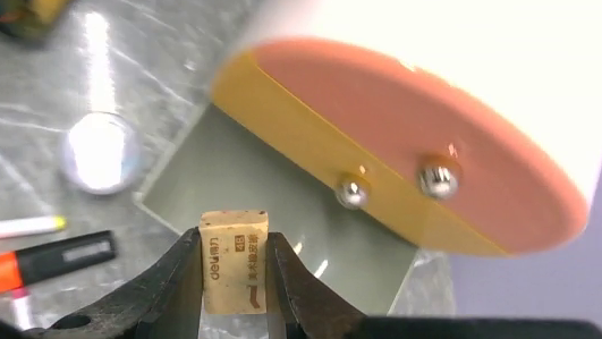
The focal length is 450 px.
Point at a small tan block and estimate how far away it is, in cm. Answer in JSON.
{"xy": [235, 262], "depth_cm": 13.7}
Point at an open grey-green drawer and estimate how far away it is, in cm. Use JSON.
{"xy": [253, 181], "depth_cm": 41.7}
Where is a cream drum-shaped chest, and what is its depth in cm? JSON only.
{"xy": [468, 28], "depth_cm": 18.8}
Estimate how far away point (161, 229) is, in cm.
38.4
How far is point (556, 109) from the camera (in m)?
0.199
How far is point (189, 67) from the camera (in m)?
0.400
